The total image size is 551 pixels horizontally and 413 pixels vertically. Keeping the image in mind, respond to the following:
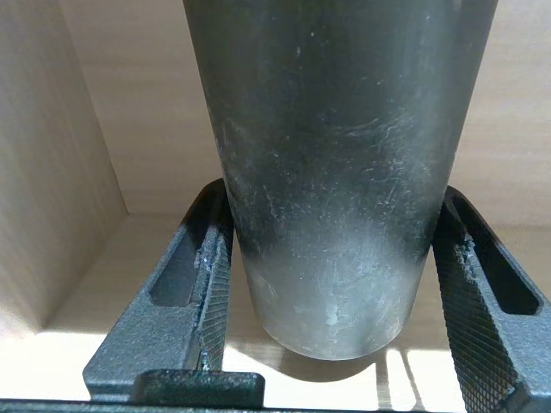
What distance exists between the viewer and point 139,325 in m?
0.080

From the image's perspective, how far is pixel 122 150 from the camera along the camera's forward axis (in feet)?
0.686

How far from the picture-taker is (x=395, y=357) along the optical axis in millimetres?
159

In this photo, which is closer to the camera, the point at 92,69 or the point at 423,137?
the point at 423,137

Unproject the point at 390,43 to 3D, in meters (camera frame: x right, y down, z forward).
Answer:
(0.018, -0.026, 0.060)

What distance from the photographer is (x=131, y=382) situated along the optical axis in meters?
0.069

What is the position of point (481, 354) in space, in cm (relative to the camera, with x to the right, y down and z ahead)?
(4.6, 3.3, 8.3)

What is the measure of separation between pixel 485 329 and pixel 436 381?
83mm

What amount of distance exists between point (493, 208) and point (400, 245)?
0.480ft

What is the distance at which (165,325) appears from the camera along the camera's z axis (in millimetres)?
81

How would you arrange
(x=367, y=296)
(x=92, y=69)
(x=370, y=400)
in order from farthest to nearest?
(x=92, y=69) > (x=370, y=400) > (x=367, y=296)

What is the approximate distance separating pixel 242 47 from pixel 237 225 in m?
0.050

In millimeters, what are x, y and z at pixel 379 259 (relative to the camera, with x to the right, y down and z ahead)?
(26, 13, 94)

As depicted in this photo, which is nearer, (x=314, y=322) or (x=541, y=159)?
(x=314, y=322)

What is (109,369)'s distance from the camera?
0.072m

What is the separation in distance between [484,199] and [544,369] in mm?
156

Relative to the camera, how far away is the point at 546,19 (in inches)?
6.14

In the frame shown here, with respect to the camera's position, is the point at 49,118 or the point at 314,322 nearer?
the point at 314,322

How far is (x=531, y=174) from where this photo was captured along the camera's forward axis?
0.637 ft

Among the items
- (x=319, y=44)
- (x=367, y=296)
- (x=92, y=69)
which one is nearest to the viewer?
(x=319, y=44)

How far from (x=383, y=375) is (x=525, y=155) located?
0.132m

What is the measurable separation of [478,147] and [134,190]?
0.186 metres

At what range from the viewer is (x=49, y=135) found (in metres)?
0.172
